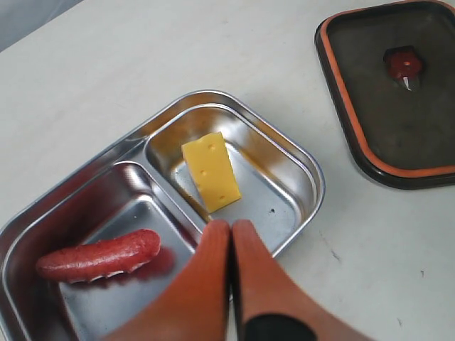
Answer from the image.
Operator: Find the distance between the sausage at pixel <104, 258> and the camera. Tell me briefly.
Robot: Roughly 27.0 cm from the viewpoint.
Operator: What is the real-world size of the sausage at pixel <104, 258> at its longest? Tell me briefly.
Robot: Roughly 9.3 cm.
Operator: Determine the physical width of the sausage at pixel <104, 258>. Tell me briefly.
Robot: Maybe 2.7 cm.
